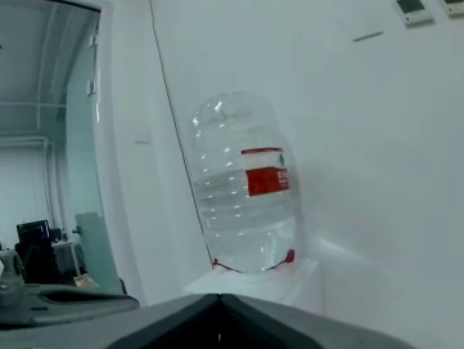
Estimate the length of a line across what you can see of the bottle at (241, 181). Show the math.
Actual size ≈ 45.2 cm
Edges: (228, 93), (256, 272)
Apparent size = √((256 − 228)² + (272 − 93)²) = 181 px
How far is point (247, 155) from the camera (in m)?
0.416
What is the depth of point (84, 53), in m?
0.992
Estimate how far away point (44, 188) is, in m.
2.984
